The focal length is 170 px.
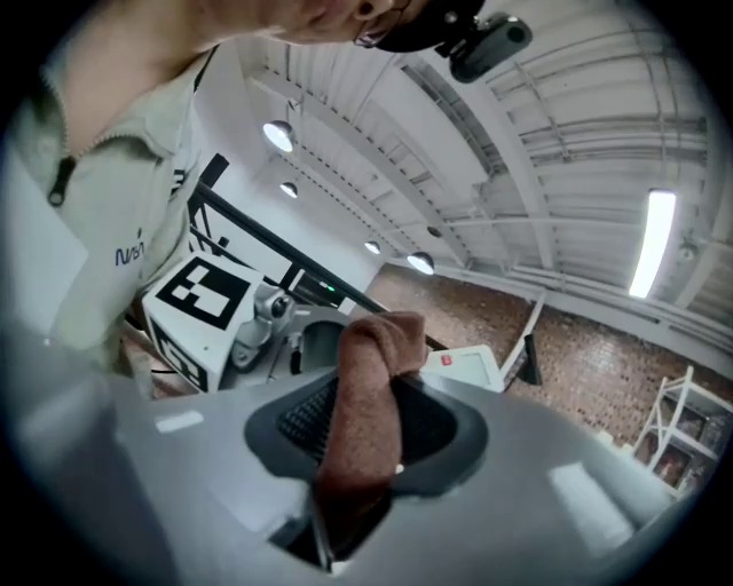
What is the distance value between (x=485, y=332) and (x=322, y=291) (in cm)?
564.0

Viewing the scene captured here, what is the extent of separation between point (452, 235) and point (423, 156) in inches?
74.65

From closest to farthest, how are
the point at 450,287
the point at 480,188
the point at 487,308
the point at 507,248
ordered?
the point at 480,188 → the point at 507,248 → the point at 487,308 → the point at 450,287

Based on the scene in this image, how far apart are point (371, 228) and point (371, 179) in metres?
2.678

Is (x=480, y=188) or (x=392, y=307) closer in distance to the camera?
(x=480, y=188)

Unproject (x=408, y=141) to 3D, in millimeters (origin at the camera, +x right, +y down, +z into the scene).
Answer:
(520, -1818, 1766)

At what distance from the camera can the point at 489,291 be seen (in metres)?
3.000

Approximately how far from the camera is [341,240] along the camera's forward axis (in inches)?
233.15

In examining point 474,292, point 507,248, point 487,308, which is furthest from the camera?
point 474,292

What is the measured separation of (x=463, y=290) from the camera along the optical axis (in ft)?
11.611

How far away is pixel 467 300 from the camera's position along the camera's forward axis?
3.304m

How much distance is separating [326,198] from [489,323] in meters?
5.700

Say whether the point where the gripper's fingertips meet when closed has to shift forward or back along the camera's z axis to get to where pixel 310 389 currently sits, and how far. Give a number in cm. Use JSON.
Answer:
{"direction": "back", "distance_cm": 3.4}

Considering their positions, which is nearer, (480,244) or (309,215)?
(480,244)

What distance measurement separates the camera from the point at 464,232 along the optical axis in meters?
3.073

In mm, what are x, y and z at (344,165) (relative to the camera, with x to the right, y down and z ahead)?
(-512, -2735, 3437)

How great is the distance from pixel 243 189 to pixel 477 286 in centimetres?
684.1

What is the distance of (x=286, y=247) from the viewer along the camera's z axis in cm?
85.2

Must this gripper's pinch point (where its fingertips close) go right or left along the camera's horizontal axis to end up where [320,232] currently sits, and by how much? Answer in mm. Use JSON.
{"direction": "left", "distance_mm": 1571}

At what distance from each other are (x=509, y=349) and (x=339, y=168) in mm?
5037

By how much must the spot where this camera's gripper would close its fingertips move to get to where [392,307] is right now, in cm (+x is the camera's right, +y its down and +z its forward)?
(78.5, 59.4, 511.8)

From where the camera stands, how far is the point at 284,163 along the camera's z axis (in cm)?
454.9

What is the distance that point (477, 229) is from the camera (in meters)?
2.735

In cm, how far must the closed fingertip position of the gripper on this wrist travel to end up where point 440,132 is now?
217.5

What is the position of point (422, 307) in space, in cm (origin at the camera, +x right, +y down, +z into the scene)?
(139.8, 53.6, 424.9)

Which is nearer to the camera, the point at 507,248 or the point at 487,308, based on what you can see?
the point at 507,248

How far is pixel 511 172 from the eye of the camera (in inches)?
47.43
